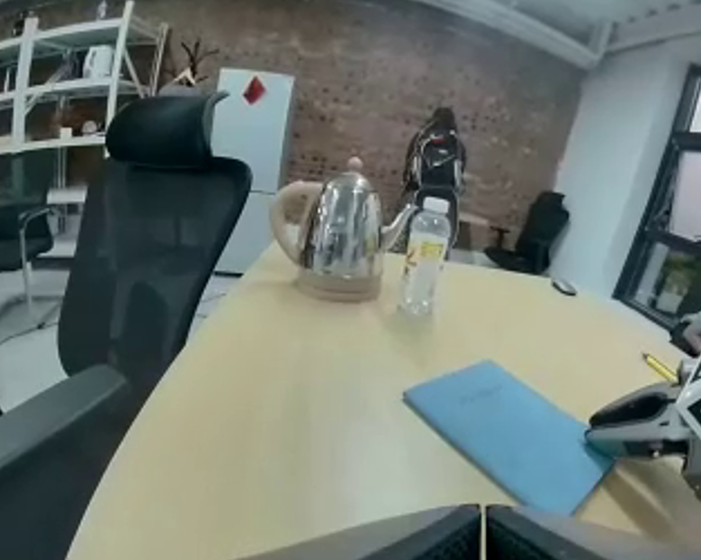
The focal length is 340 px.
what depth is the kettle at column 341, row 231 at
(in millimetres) 602 millimetres.
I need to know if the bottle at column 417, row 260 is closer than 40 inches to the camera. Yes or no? Yes.
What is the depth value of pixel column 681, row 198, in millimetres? 1803 millimetres.
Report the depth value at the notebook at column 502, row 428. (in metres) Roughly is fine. 0.30 metres.
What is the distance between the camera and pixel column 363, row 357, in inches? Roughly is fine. 17 inches.
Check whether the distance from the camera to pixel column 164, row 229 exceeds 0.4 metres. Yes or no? Yes.
